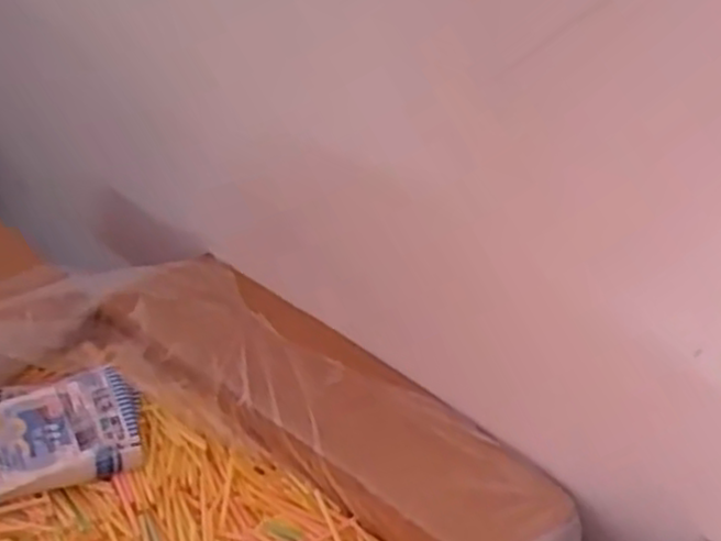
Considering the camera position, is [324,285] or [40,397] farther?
[324,285]

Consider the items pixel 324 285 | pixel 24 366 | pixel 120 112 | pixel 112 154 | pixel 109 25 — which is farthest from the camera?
pixel 324 285

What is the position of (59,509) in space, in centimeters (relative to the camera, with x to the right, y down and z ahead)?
(-20.0, 15.9, 53.2)

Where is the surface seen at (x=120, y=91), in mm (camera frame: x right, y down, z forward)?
(-184, -137, 613)

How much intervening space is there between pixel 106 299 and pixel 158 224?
0.212 m

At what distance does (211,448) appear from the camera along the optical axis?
0.577 meters

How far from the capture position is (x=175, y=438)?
0.577 meters

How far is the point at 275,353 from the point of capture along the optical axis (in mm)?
606

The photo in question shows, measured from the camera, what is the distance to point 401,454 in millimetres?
551

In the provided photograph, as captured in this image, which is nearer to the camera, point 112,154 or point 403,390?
point 403,390

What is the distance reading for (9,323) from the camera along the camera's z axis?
0.567 meters

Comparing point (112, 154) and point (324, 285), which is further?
point (324, 285)

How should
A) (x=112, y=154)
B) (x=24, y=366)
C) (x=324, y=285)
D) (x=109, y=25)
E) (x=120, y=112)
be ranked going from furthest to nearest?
(x=324, y=285)
(x=112, y=154)
(x=120, y=112)
(x=24, y=366)
(x=109, y=25)

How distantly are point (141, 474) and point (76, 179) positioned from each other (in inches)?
12.88

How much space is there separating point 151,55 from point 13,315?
0.684 feet

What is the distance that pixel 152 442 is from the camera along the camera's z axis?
1.867 ft

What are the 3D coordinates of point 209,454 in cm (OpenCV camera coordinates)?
(-10.9, 13.3, 57.4)

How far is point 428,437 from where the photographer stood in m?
0.567

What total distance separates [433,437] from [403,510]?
0.231ft

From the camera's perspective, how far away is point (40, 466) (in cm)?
53.3

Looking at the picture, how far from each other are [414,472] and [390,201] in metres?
0.226

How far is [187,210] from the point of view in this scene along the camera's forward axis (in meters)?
0.776

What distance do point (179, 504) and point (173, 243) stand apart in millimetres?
333
